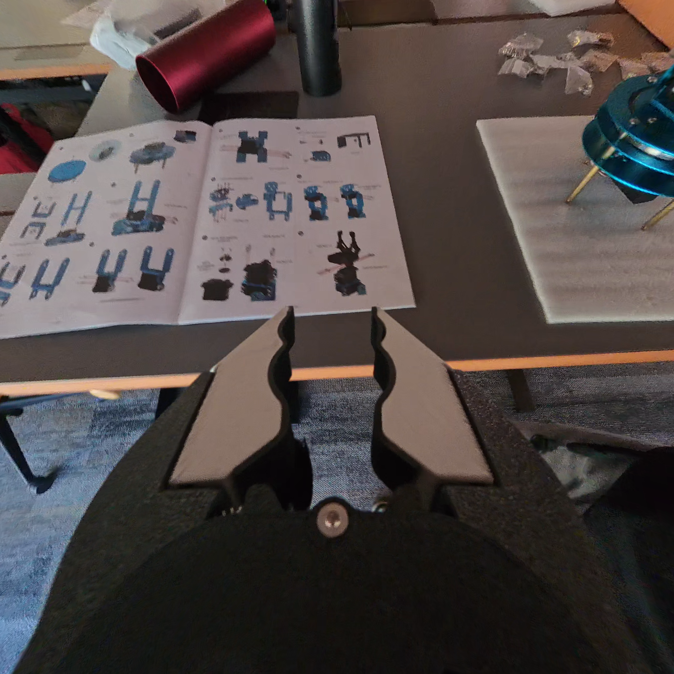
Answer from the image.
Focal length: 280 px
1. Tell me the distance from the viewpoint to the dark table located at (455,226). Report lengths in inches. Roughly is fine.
11 in
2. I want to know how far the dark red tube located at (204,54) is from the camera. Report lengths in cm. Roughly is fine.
36 cm
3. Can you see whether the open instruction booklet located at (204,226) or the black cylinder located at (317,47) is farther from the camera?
The black cylinder
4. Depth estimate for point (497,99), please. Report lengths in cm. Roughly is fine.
37 cm
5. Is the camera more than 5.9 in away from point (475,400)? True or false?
False
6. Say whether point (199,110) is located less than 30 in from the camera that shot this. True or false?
True
